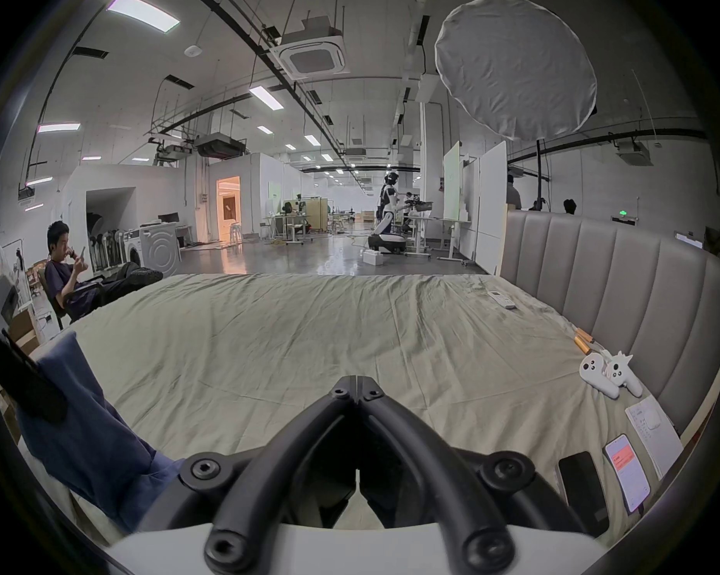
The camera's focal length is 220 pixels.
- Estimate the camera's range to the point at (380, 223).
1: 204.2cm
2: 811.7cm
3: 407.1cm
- 3
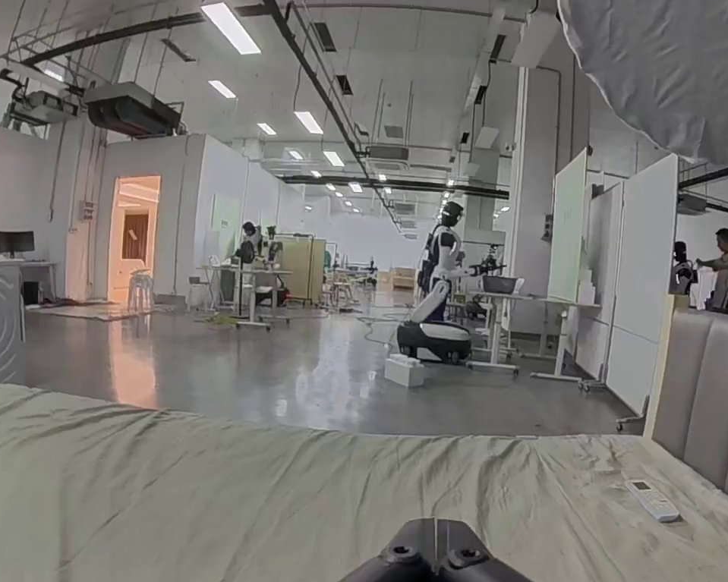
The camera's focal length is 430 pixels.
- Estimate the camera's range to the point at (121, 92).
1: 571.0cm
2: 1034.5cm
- 1
